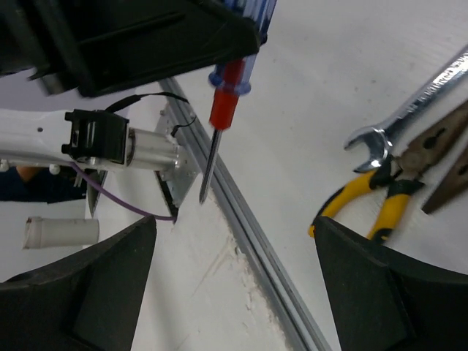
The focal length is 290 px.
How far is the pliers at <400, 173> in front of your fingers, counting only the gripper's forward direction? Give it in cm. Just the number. 5.7
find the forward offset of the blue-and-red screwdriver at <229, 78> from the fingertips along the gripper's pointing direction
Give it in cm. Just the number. 5.7
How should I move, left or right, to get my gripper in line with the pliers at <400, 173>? right
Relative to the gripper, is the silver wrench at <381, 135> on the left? No.
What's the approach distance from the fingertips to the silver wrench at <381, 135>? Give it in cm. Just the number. 9.1
